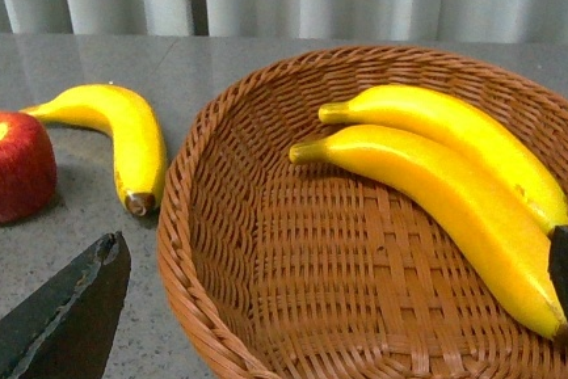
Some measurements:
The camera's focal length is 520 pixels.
the brown wicker basket seen at x=337, y=312 vertical displacement from fingertip boresight, wrist camera:
Down by 14.9 cm.
the brown wicker basket seen at x=337, y=312 forward distance from tips along the tool axis:
11.0 cm.
the banana seen at x=492, y=227 forward separation from the fingertips along the tool axis:
13.7 cm.
L/R of the banana seen at x=492, y=227 w.r.t. gripper:
Right.
